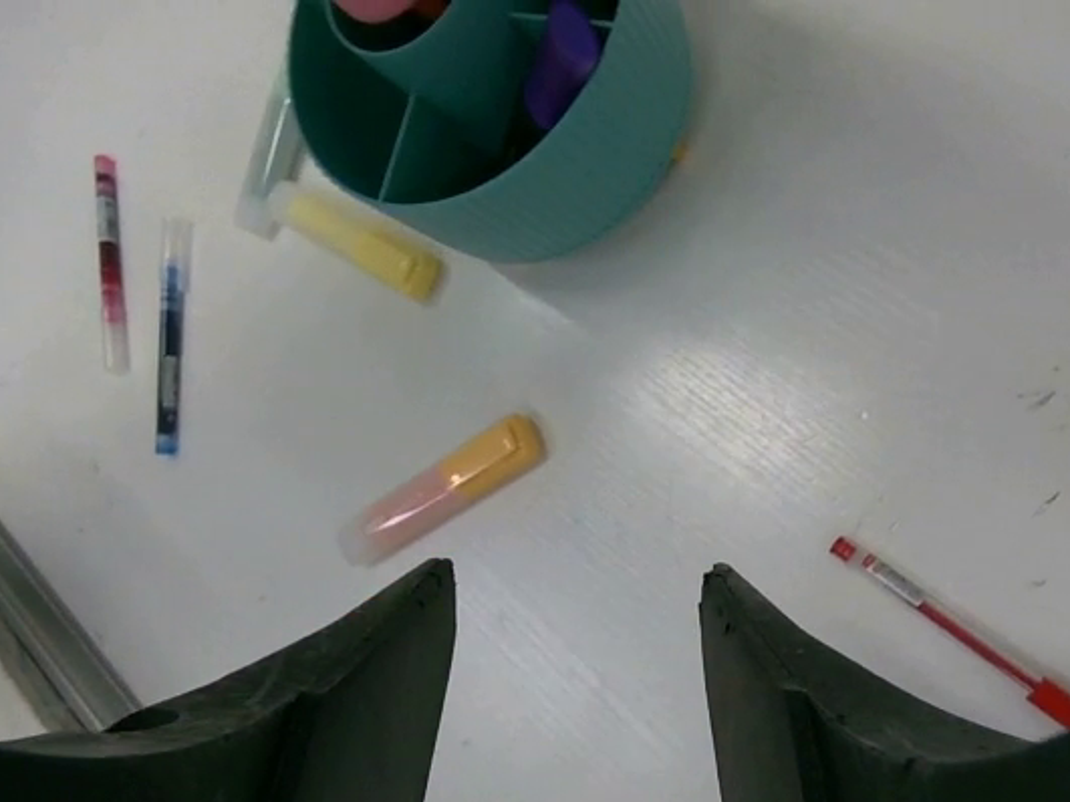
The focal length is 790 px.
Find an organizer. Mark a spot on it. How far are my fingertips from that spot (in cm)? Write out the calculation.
Where the fingertips would meet: pixel (574, 579), depth ≈ 14.9 cm
Organizer: pixel (408, 121), depth ≈ 28.9 cm
Ahead = object depth - fingertip depth = 28.9 - 14.9 = 14.0 cm
Right of the fingertips ≈ -6.7 cm
Down from the fingertips ≈ -15.0 cm
Straight-line distance = √(ahead² + right² + down²) = √(14.0² + (-6.7)² + (-15.0)²) = 21.6 cm
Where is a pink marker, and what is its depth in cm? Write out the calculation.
Location: (107, 172)
Edges: (106, 155), (116, 373)
Size in pixels = √((116 - 106)² + (373 - 155)²) = 218 px
Real size ≈ 14.3 cm
Depth = focal length · real size / size in pixels = 790 · 14.3 / 218 = 51.8 cm
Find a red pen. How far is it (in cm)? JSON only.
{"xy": [1056, 700], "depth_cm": 27.0}
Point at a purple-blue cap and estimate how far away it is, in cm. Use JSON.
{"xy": [569, 55], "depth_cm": 25.1}
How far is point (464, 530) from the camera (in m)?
0.378
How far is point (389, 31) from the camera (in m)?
0.265
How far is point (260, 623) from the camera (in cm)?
42.9
